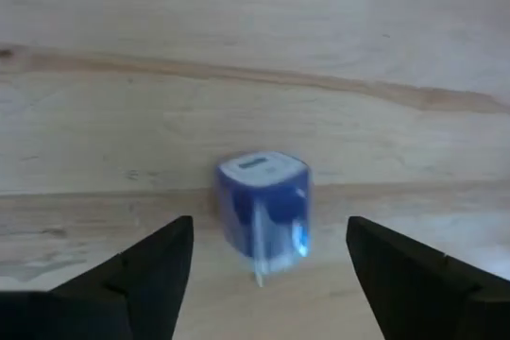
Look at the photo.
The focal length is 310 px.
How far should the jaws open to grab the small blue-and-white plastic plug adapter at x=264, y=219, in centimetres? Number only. 3.2
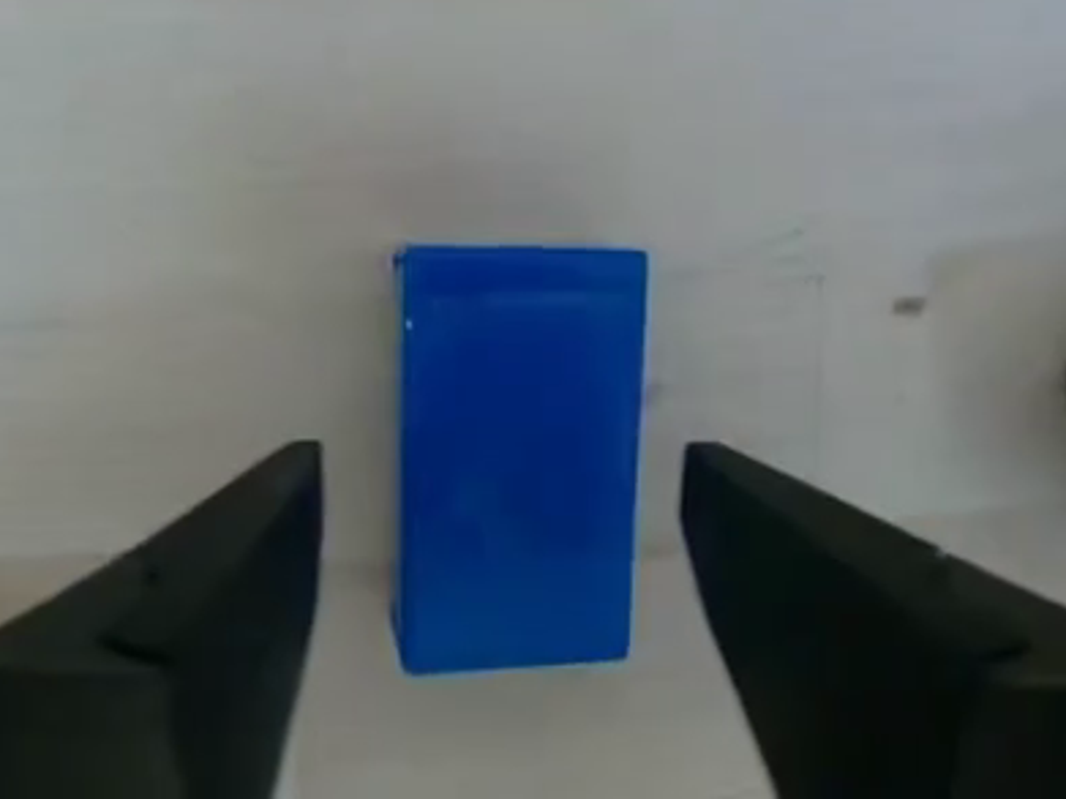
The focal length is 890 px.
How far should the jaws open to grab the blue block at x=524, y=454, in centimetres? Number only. 3.1
